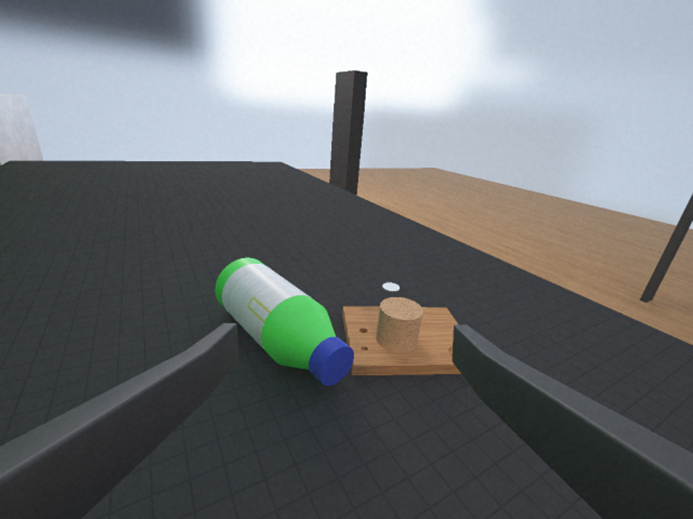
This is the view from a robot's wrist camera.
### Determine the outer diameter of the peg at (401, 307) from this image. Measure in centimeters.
Roughly 3.5 centimeters.

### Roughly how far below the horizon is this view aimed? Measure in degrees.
Roughly 24 deg.

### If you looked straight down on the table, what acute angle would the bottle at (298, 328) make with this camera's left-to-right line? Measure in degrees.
Roughly 48 deg.

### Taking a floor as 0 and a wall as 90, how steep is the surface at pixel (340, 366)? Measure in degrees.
Roughly 90 deg.

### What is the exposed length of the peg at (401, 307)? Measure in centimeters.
Roughly 3.2 centimeters.

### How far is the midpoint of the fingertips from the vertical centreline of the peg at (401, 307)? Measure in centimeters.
Roughly 12.9 centimeters.

